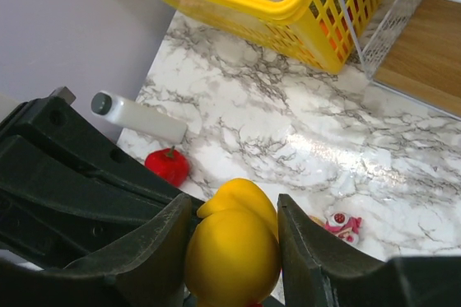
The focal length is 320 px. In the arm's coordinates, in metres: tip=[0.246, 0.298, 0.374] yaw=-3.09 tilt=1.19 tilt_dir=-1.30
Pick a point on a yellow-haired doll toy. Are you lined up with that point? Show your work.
Yellow-haired doll toy: pixel (234, 252)
Spot straight below the gripper: (235, 202)
Error right in the image ≈ 0.015 m
Error up in the image ≈ -0.022 m
Image right, in the arm's axes = (cos(yaw), sin(yaw)) = (cos(-3.09), sin(-3.09)) = (-0.999, -0.052)
Image up, in the arm's axes = (-sin(yaw), cos(yaw)) = (0.052, -0.999)
Move = error right × image right + error up × image up = 0.015 × (-0.999, -0.052) + (-0.022) × (0.052, -0.999) = (-0.016, 0.021) m
New position = tip + move = (0.246, 0.298) + (-0.016, 0.021) = (0.230, 0.319) m
Distance to move = √((-0.016)² + 0.021²) = 0.026 m
Lined up (within 0.02 m)? 0.026 ≥ 0.02, so no
